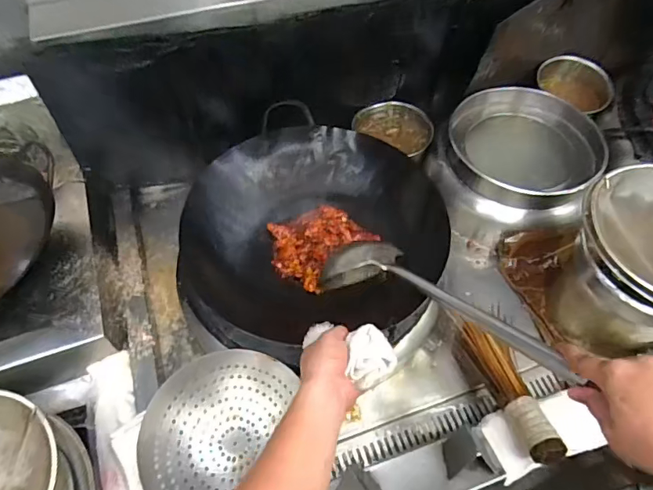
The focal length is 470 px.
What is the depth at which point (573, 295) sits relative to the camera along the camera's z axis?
30.87 inches

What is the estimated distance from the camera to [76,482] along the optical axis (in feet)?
2.128

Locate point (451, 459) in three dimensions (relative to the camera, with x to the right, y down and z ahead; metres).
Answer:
(0.175, 0.300, 0.662)

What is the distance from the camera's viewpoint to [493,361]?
2.385ft

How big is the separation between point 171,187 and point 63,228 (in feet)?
0.856

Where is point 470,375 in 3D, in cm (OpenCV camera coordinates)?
(24.8, 22.3, 81.2)

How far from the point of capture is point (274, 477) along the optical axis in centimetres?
42.9

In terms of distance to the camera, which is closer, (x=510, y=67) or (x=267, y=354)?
(x=267, y=354)

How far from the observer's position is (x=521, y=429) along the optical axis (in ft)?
2.172

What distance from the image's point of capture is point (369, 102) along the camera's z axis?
0.992 m

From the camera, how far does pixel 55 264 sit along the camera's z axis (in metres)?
0.785

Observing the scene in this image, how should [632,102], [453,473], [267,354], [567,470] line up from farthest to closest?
[567,470]
[632,102]
[267,354]
[453,473]

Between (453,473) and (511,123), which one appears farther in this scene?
(511,123)

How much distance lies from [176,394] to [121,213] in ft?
1.366

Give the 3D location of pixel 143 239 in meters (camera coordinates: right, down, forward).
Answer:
(-0.367, -0.012, 0.950)

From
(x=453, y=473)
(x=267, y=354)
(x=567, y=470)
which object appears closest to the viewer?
(x=453, y=473)

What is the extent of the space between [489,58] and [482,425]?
0.671m

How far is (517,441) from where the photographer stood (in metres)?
0.670

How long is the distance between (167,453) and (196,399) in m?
0.081

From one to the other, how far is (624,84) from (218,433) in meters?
1.074

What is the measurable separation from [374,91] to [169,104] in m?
0.417

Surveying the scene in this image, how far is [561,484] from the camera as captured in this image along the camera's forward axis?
1.155 meters

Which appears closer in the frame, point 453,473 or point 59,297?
point 453,473
